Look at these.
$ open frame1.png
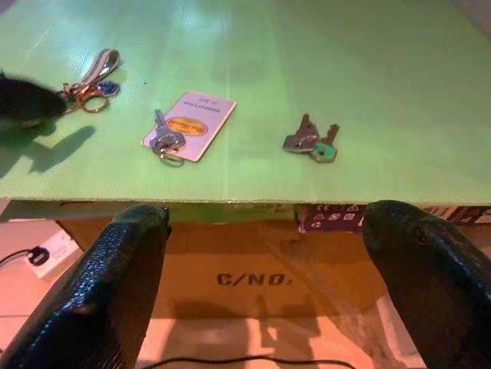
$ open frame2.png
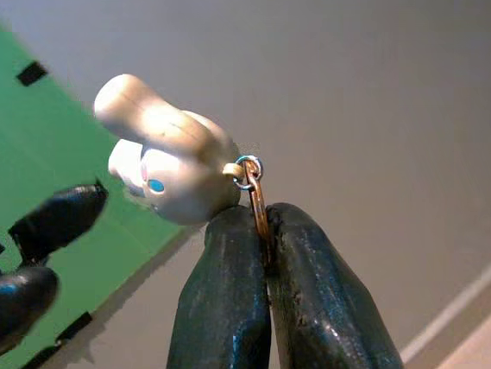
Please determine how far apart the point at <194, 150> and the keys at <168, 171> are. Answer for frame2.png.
0.009 m
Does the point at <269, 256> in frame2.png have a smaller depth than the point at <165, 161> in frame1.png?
yes
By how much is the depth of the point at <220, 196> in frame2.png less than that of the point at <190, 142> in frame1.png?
0.143 m
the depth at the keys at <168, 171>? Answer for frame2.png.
0.087 m
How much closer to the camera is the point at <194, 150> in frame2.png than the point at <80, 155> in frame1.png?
0.138 m
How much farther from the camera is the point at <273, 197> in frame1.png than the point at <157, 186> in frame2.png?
0.120 m
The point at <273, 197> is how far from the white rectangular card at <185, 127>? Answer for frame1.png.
0.091 m
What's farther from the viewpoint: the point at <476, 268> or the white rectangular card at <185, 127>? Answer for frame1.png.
the white rectangular card at <185, 127>
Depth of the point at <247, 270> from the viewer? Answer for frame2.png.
0.065 m
